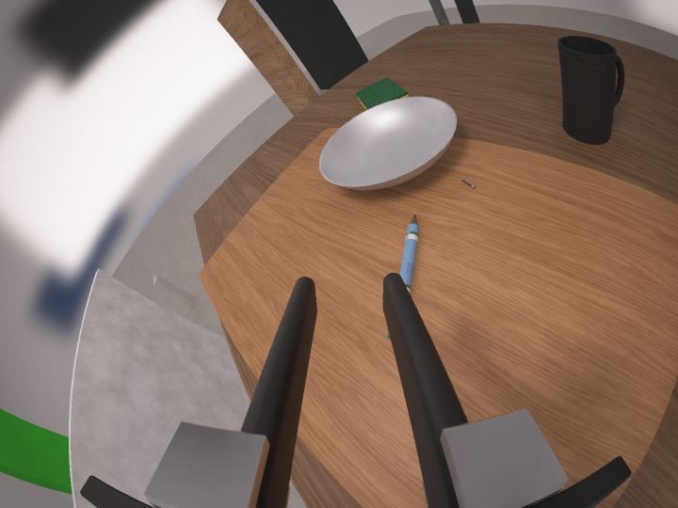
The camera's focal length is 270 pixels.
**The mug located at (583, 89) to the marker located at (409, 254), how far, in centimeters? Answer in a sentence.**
The mug located at (583, 89) and the marker located at (409, 254) are 26.1 cm apart.

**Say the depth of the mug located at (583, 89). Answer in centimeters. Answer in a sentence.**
The mug located at (583, 89) appears at a camera distance of 15.8 cm.

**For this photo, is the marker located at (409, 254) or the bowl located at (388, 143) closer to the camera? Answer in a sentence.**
In the depth comparison of the marker located at (409, 254) and the bowl located at (388, 143), the closer one is the marker.

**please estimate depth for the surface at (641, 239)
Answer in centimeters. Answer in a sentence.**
The surface at (641, 239) sits 13.0 cm from the camera.

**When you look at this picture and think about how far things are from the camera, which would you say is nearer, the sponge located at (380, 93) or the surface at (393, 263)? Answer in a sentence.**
In the depth comparison of the sponge located at (380, 93) and the surface at (393, 263), the closer one is the surface at (393, 263).

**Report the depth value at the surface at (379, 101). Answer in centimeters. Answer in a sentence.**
From where the picture was taken, the surface at (379, 101) is about 40.8 cm away.

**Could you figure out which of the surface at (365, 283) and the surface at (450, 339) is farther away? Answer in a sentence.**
Of the surface at (365, 283) and the surface at (450, 339), the more distant from the viewpoint is the surface at (365, 283).

